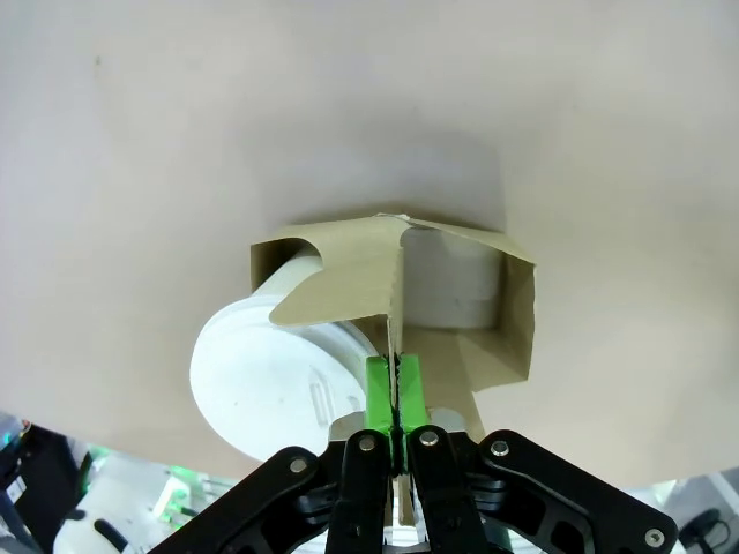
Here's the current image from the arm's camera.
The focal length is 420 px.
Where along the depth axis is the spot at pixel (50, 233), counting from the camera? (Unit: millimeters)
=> 344mm
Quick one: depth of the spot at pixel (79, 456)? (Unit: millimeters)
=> 1616mm
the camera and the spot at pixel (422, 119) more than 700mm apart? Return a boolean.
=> False
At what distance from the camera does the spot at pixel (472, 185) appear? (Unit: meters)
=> 0.311m
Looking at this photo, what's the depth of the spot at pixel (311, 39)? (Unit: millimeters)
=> 284mm
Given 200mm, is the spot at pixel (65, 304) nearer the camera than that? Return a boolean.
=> False
